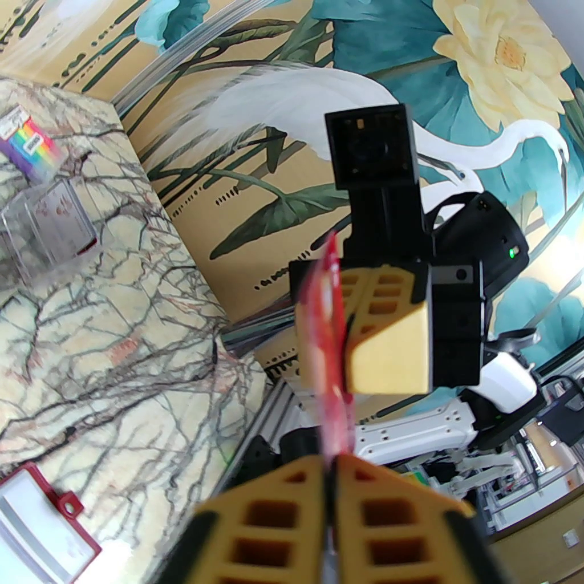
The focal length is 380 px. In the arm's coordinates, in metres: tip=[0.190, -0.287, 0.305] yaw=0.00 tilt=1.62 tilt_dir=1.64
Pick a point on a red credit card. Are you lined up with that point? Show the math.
Red credit card: at (320, 311)
Going straight down, the gripper lands at: (8, 538)
Offset right in the image ≈ -0.024 m (measured in the arm's xy plane; from this camera angle, the point appears right of the landing spot)
Offset up in the image ≈ 0.022 m
Image right, in the arm's axes = (cos(yaw), sin(yaw)) = (cos(0.00), sin(0.00)) = (1.000, 0.000)
Image up, in the arm's axes = (-sin(yaw), cos(yaw)) = (0.000, 1.000)
Move = offset right × image right + offset up × image up = -0.024 × (1.000, 0.000) + 0.022 × (0.000, 1.000) = (-0.024, 0.022) m
New position = tip + move = (0.190, -0.287) + (-0.024, 0.022) = (0.166, -0.265) m
Distance to move = √((-0.024)² + 0.022²) = 0.033 m
Lined up (within 0.02 m)? 0.033 ≥ 0.02, so no
